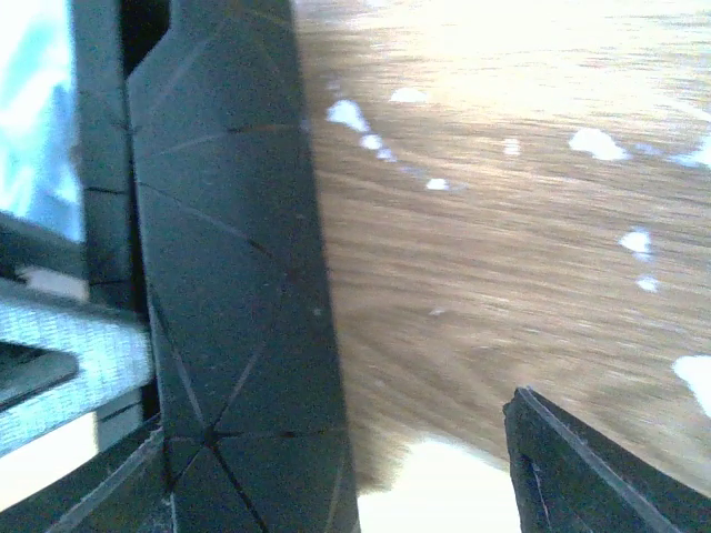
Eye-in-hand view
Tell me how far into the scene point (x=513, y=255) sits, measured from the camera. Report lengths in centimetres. around 11.0 centimetres
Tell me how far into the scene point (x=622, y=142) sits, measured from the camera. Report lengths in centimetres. around 10.1 centimetres
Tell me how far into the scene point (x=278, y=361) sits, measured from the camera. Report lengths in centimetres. around 8.6 centimetres
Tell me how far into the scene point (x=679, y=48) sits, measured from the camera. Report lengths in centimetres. around 9.7 centimetres
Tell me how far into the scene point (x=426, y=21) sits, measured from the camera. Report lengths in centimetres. around 12.0 centimetres
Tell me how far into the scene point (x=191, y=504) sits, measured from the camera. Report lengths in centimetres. around 7.6 centimetres
